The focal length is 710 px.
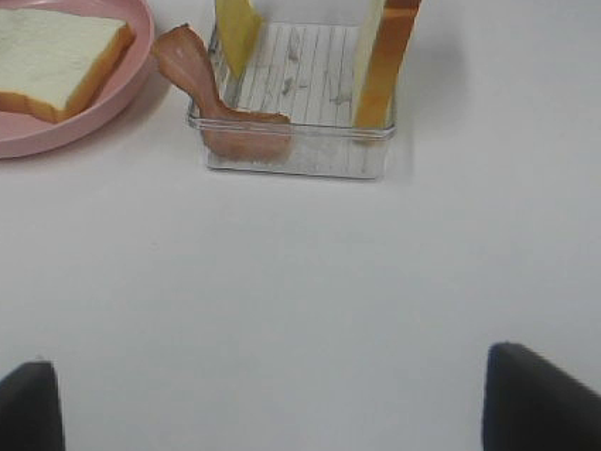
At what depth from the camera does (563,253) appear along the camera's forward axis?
0.43 meters

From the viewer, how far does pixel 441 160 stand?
48.4 centimetres

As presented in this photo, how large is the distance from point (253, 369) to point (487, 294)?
14.1cm

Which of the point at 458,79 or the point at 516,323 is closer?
the point at 516,323

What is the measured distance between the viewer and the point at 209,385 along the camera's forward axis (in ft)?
1.24

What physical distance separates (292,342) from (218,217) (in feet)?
0.34

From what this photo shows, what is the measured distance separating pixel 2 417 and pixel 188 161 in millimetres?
391

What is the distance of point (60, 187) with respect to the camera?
0.47 metres

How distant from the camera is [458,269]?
16.79 inches

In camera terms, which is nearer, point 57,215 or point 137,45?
point 57,215

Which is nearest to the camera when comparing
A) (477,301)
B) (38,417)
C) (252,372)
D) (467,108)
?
(38,417)

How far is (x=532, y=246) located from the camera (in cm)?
43.7

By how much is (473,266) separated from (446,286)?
0.02 metres

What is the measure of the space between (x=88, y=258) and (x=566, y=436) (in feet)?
1.22

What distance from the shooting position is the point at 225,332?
0.40m

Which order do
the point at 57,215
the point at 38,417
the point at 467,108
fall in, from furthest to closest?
the point at 467,108, the point at 57,215, the point at 38,417

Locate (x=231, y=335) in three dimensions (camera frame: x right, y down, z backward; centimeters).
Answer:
(-3.9, 6.2, -39.7)

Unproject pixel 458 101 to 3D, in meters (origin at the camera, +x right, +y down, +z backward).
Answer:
(0.115, -0.090, -0.521)

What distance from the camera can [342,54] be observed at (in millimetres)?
557

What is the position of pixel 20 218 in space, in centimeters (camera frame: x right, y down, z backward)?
(-18.2, -0.5, -45.1)

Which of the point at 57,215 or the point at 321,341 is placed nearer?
the point at 321,341

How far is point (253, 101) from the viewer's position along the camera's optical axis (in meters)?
0.52

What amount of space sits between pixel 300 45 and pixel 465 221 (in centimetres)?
20.9
